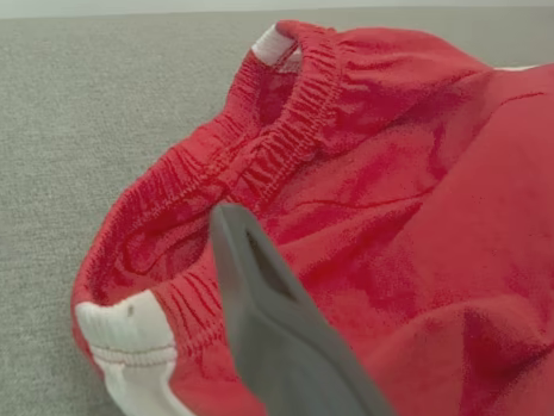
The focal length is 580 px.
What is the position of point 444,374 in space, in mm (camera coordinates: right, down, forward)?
(42, 43, 169)

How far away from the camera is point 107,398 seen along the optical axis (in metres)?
0.17

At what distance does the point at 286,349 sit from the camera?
8.5 cm

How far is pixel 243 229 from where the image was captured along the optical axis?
0.343 feet

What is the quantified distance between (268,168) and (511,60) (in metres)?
0.28

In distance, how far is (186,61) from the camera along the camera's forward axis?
0.35 metres

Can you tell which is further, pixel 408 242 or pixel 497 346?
pixel 408 242

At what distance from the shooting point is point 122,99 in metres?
0.29

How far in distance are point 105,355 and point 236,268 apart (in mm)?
63

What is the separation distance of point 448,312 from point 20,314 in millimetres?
128

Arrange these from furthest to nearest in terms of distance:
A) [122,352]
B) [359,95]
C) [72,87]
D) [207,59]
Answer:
[207,59] > [72,87] > [359,95] > [122,352]

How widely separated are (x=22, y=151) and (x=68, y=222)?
2.01 inches

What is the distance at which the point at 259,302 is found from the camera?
0.298 feet

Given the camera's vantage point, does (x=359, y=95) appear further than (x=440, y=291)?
Yes

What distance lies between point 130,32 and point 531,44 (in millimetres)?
295

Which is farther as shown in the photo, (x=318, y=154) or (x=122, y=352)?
(x=318, y=154)

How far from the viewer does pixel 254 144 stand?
22.3cm

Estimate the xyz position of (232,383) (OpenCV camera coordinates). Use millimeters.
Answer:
(-10, 42, 142)

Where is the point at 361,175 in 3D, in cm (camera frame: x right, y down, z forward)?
(3.2, -1.3, 25.2)

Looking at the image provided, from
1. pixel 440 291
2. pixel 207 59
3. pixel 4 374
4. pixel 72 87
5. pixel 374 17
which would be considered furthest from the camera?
pixel 374 17

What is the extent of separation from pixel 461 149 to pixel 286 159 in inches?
2.93

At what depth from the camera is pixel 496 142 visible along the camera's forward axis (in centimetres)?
23.5

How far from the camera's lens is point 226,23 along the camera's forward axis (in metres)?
0.43
